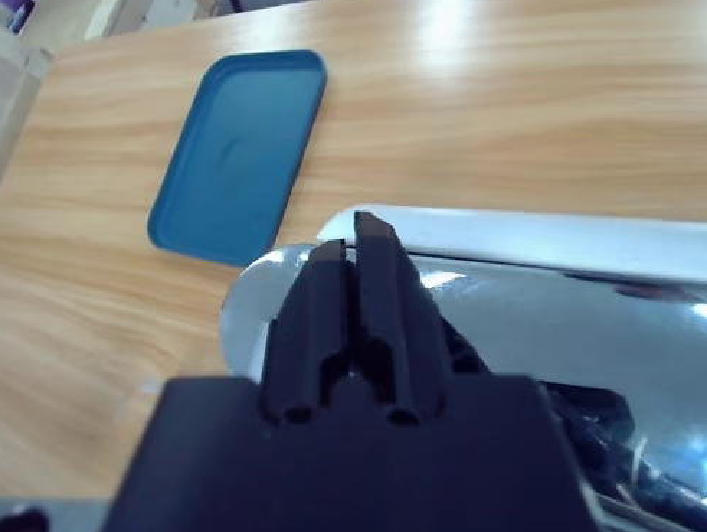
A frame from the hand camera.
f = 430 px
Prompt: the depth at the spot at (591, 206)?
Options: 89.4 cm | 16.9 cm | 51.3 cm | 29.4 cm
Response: 29.4 cm

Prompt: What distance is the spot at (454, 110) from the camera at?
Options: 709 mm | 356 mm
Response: 356 mm

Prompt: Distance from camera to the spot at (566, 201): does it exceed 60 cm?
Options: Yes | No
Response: No

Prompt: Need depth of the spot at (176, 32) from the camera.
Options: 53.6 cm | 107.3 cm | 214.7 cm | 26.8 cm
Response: 53.6 cm

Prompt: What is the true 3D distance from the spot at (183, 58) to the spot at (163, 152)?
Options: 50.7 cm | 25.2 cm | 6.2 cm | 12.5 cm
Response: 12.5 cm

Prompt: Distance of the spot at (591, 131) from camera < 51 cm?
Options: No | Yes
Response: Yes

